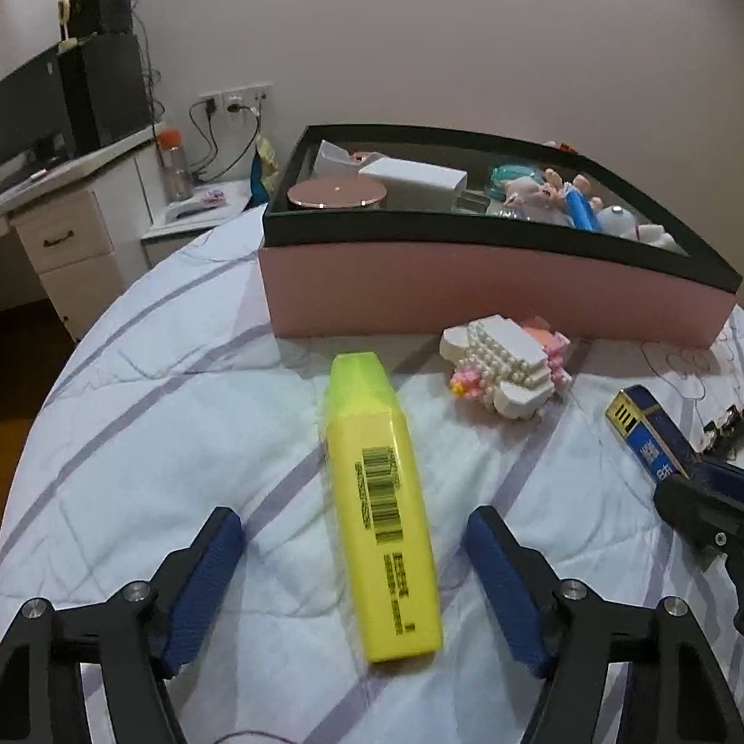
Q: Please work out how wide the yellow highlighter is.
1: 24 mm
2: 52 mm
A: 1
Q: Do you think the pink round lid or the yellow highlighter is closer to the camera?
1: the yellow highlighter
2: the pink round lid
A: 1
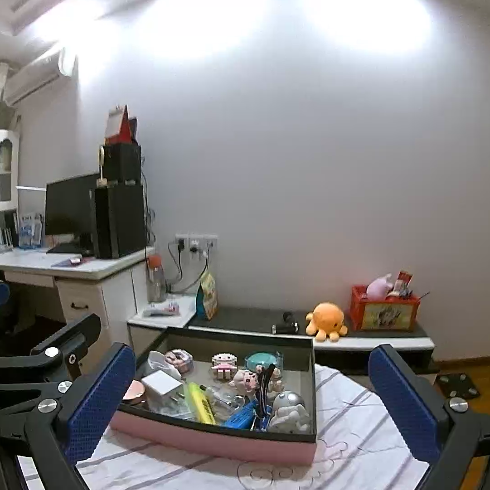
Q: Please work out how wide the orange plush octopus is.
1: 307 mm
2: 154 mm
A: 2
